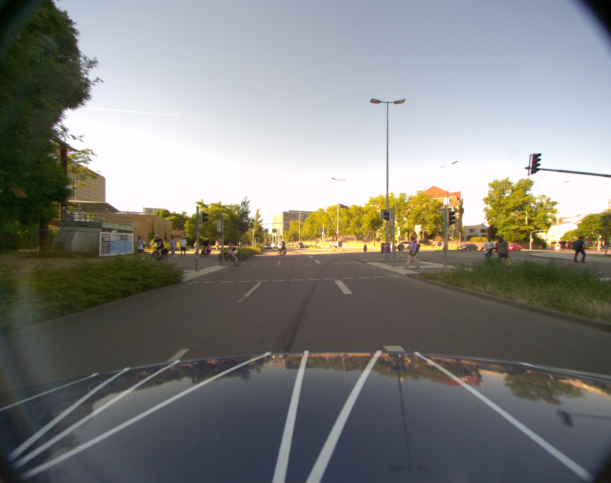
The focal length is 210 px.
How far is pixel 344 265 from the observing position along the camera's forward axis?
47.7 feet

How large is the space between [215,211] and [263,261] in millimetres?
26373

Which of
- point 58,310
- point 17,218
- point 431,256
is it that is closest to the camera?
point 58,310

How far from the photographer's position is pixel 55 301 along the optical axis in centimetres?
433

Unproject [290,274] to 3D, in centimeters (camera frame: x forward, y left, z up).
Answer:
(1110, 86, -159)

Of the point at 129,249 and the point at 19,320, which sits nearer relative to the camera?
the point at 19,320

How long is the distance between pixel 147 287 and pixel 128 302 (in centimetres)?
59

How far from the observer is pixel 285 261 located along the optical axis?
18.2 metres

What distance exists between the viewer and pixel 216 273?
1176 centimetres

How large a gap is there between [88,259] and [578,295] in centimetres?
2378

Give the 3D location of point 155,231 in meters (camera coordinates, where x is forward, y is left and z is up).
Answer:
(36.76, 25.93, 2.10)

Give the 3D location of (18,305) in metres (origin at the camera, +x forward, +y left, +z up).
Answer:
(4.02, 5.41, -1.14)

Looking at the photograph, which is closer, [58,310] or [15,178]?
[15,178]

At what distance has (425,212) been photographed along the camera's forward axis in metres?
67.0

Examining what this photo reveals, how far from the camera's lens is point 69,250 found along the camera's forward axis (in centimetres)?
1529

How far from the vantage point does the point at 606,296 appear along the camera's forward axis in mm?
4724

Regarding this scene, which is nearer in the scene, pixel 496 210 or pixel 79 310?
pixel 79 310

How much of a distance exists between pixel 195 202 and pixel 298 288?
175 ft

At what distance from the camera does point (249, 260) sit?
19220 millimetres

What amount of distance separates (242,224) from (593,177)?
24.5 metres

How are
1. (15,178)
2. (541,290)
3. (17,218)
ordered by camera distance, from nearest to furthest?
(15,178) → (541,290) → (17,218)

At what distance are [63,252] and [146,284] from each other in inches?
572

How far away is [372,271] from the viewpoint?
11613mm
